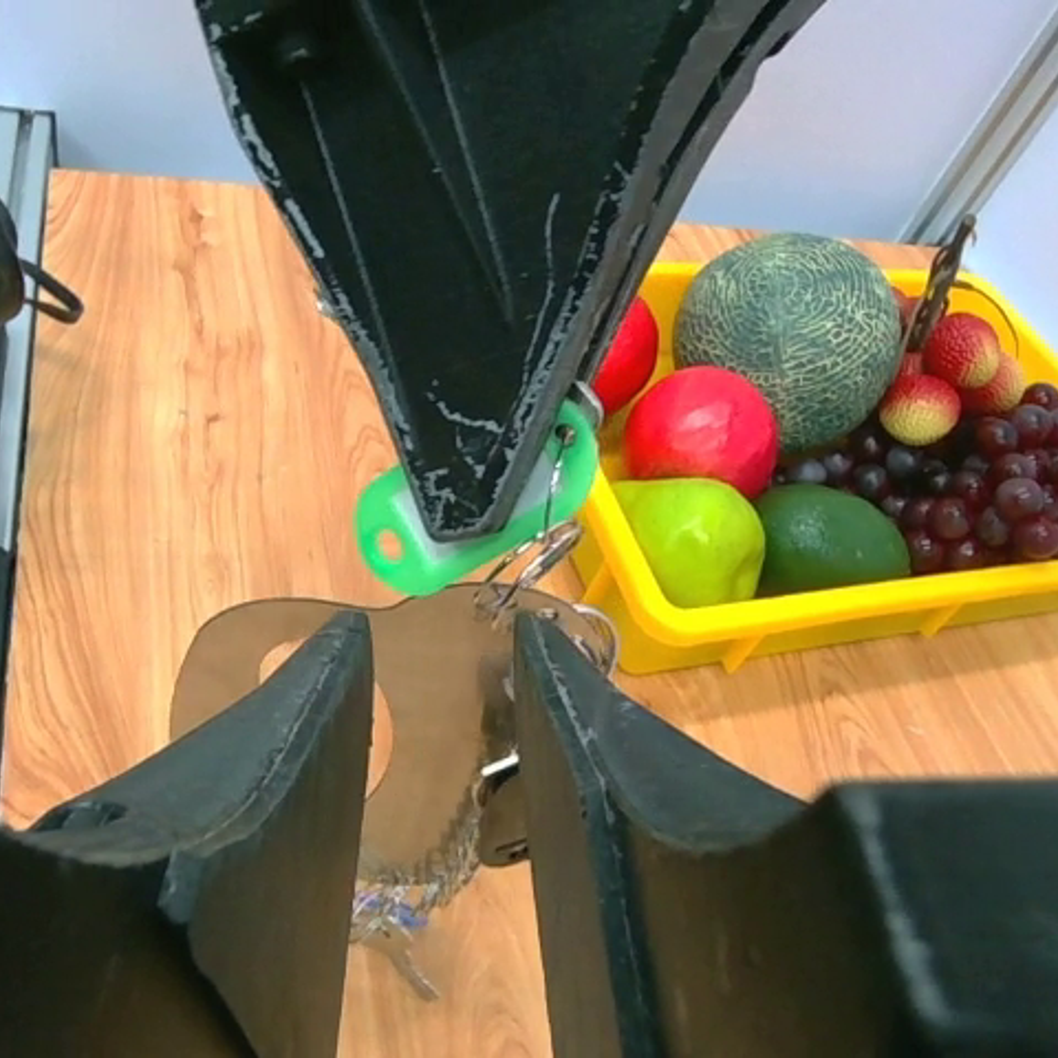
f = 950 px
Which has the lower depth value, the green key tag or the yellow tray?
The green key tag.
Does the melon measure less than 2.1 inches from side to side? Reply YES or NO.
NO.
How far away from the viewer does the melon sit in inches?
18.7 inches.
